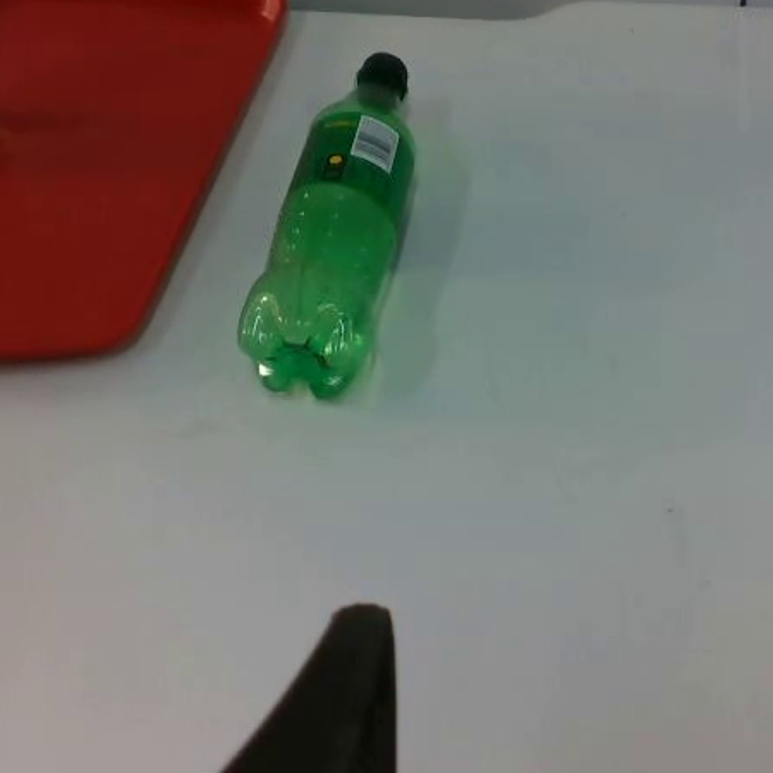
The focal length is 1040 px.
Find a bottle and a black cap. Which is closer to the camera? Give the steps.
Bottle: at (310, 310), depth ≈ 48.3 cm
Black cap: at (382, 69), depth ≈ 62.4 cm
Compare the depths: 48.3 < 62.4
Closer: bottle
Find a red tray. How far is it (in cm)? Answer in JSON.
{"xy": [115, 60], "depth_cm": 70.2}
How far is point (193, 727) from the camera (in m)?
0.41
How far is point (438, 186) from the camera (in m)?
0.61
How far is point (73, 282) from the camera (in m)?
0.56
